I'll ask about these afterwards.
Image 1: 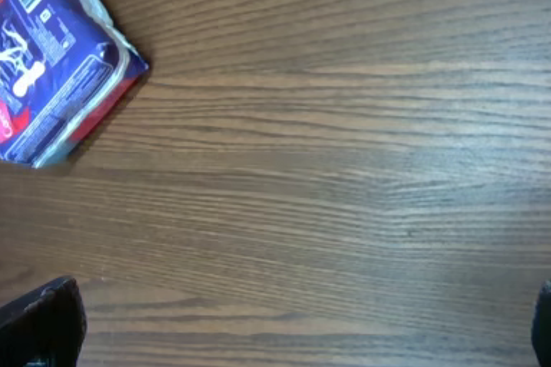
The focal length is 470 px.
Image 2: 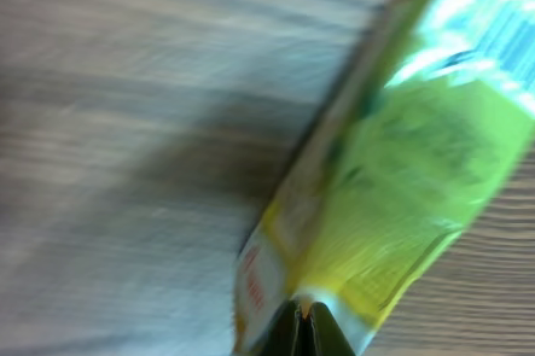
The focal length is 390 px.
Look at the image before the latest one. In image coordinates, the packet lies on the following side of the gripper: left.
